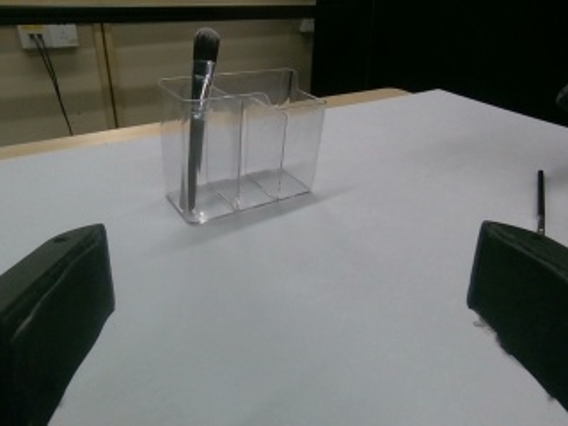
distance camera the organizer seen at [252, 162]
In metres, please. 0.304 m
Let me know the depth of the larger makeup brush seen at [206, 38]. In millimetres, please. 292 mm
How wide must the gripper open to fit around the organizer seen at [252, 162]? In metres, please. 0.131 m
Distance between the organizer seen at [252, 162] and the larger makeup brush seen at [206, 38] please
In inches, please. 4.0 in
